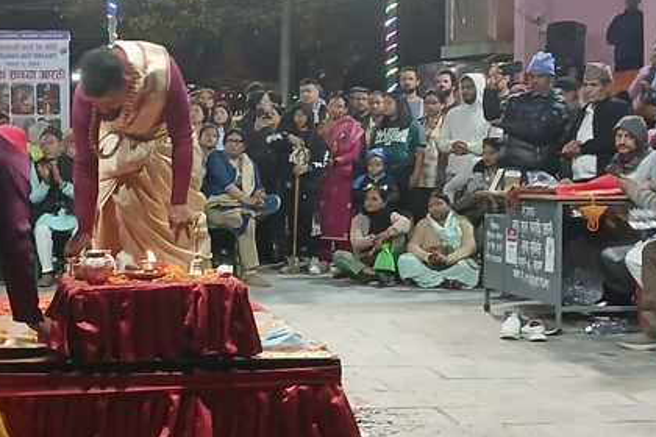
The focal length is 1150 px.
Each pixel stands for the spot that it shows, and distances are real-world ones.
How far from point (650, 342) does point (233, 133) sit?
4285 mm

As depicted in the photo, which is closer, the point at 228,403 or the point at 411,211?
the point at 228,403

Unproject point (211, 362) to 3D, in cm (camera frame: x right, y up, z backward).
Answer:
(-45, -55, -443)

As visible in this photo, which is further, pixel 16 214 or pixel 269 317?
pixel 269 317

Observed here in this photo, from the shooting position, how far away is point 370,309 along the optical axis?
28.9 ft

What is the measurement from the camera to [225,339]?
14.4ft

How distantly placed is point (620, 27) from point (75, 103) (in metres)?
9.93

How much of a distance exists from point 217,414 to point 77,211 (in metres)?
1.22

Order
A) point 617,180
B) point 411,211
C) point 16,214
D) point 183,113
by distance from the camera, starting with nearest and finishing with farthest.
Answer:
point 16,214, point 183,113, point 617,180, point 411,211

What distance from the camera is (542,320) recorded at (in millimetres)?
8079

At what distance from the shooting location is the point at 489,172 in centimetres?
963

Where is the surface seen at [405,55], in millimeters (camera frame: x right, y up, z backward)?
(1443, 3049, -21472)

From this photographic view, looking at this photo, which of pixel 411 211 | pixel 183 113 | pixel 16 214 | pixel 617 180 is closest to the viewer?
pixel 16 214

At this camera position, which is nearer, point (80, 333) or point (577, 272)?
point (80, 333)

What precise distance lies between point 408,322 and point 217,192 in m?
2.57

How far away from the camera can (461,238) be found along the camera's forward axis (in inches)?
394

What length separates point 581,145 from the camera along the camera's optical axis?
29.8 feet

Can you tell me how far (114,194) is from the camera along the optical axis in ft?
16.5

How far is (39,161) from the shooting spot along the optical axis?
32.4 ft

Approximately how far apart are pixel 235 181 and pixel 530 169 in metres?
2.62

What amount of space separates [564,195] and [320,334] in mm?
1833

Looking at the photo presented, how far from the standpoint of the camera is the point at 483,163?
387 inches

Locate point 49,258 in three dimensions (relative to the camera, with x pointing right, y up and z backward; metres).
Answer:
(-2.36, -0.34, -9.69)
